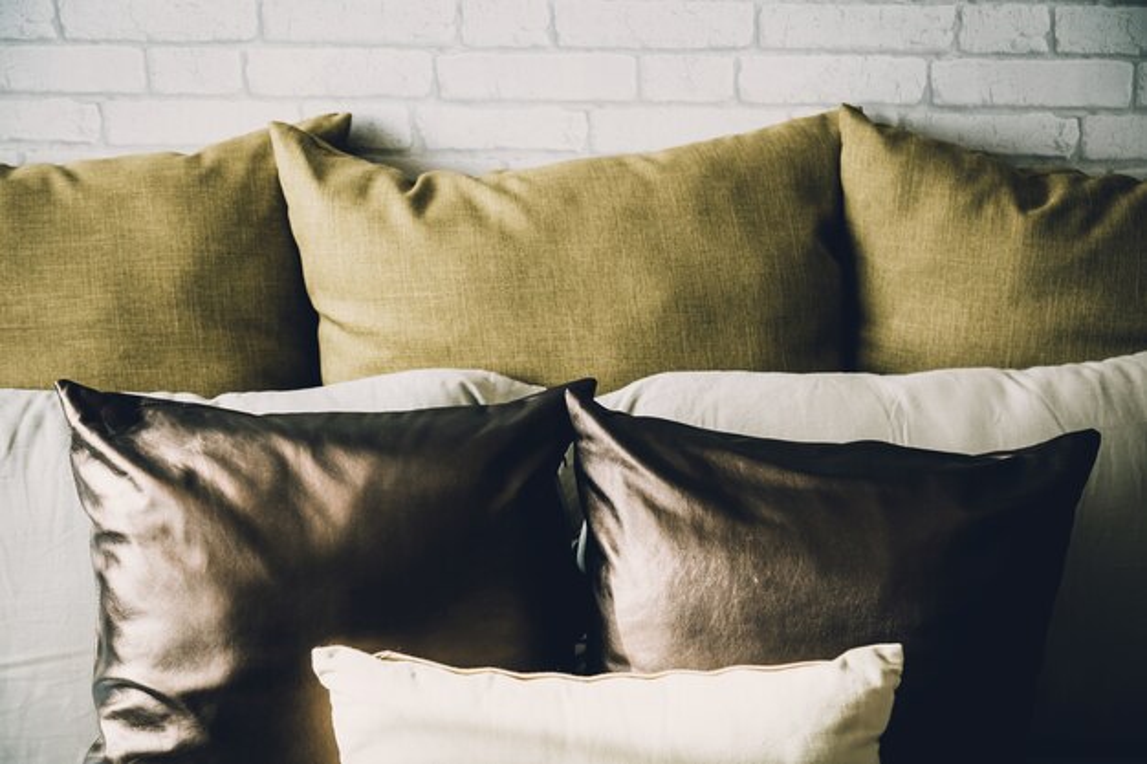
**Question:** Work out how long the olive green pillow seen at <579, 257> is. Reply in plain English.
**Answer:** A ruler laid along the olive green pillow seen at <579, 257> would read about 0.5 metres.

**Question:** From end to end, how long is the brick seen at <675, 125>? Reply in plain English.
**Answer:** Taking its longest dimension, the brick seen at <675, 125> measures about 0.2 metres.

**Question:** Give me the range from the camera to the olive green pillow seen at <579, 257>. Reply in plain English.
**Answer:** The distance between the lens and the olive green pillow seen at <579, 257> is 1.3 metres.

